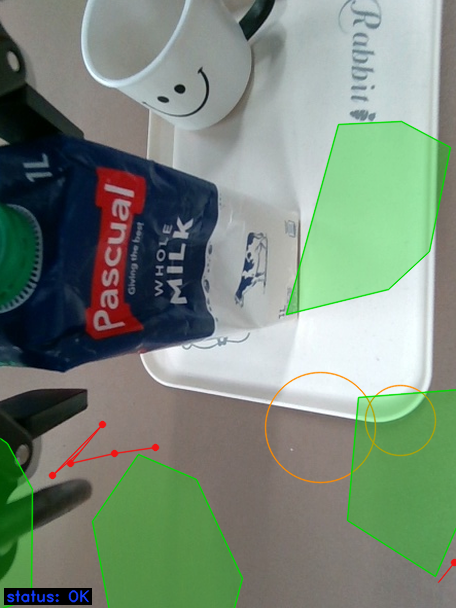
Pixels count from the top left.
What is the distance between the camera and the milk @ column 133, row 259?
The milk @ column 133, row 259 sits about 139 millimeters away.
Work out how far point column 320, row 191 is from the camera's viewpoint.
Depth: 270 millimeters.
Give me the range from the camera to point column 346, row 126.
262 millimeters.
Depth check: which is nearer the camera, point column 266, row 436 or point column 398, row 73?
Point column 398, row 73 is in front.
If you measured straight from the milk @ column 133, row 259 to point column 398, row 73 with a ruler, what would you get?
Somewhere around 219 millimeters.
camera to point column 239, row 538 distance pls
Roughly 298 millimeters.
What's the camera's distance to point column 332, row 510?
264 millimeters from the camera.
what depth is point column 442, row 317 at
234 millimeters.
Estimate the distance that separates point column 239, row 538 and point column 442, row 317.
Best guess: 214 millimeters.
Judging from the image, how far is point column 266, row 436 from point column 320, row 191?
About 177 millimeters.
